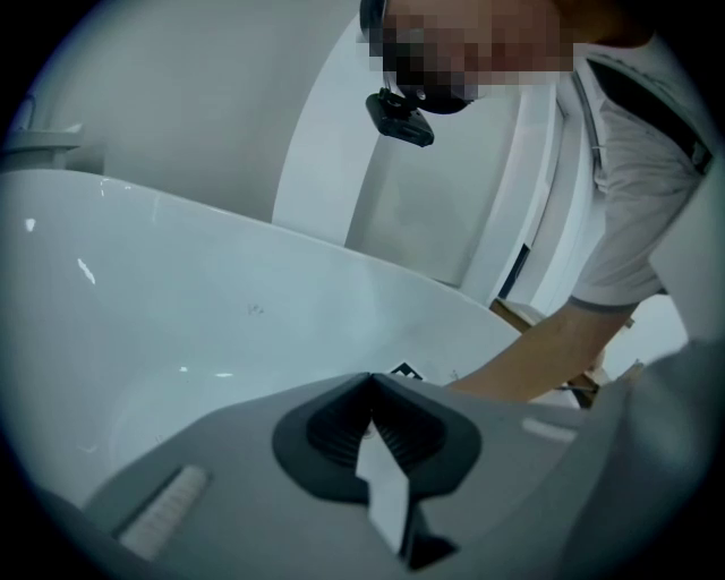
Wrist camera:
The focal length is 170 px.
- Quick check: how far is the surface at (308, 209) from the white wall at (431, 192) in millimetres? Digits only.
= 567
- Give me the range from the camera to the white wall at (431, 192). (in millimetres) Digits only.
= 667
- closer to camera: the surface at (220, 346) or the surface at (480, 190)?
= surface at (220, 346)
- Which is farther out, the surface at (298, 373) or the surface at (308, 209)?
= surface at (298, 373)
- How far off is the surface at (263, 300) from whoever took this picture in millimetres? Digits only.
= 372
